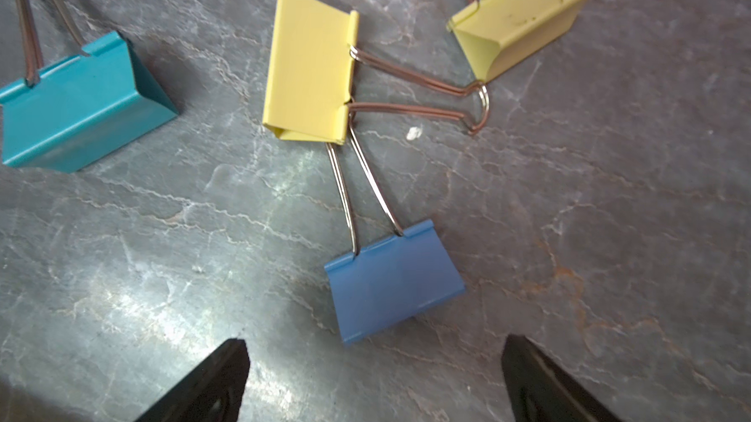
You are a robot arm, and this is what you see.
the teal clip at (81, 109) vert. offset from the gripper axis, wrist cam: Up 6.8 cm.
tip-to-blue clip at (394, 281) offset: Right 0.9 cm, then up 0.7 cm, then forward 2.7 cm.
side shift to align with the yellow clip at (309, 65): Left 2.6 cm.
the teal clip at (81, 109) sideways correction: Left 10.9 cm.
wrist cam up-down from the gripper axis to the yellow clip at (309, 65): Up 8.1 cm.
